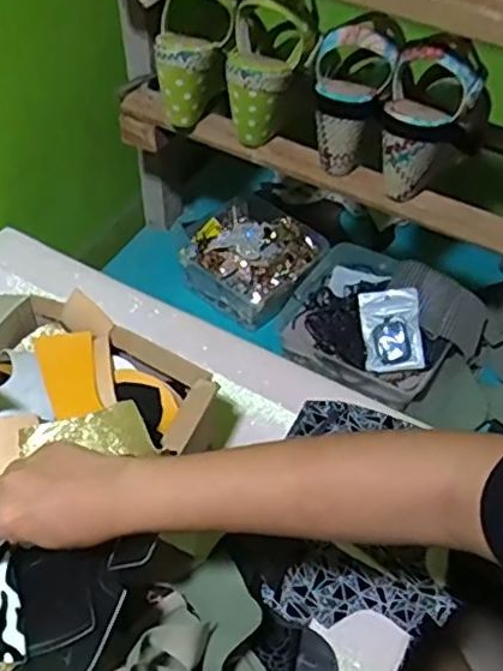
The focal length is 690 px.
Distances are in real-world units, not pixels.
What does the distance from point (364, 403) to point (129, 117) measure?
1.411 feet

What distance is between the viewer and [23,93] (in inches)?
30.57

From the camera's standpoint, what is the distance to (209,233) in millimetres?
965

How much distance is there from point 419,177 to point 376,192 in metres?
0.055

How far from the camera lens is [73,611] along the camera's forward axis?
0.443 metres

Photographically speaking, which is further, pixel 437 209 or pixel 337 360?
pixel 337 360

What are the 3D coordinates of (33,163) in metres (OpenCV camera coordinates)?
(-0.260, -0.202, 0.846)

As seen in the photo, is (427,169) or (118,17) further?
(118,17)

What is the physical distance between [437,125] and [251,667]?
48.6 cm

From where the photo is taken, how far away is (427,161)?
67.2 cm

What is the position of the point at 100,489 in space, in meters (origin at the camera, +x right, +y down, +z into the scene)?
(-0.093, 0.094, 0.417)

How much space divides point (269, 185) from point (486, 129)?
377mm

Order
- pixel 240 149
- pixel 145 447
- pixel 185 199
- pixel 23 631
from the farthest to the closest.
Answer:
pixel 185 199 → pixel 240 149 → pixel 145 447 → pixel 23 631

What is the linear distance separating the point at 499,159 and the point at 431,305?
183mm

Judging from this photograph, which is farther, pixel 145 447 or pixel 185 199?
pixel 185 199

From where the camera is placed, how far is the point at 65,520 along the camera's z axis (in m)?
0.418

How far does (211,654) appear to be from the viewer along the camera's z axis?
490mm

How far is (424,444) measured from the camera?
38.1cm

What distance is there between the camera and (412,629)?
1.842 ft

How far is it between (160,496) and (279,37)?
2.022ft

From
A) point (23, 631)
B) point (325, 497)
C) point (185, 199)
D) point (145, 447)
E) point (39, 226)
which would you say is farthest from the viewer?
point (185, 199)

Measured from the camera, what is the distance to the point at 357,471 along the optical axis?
38.2cm

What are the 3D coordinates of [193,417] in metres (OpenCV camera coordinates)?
(-0.048, 0.068, 0.568)
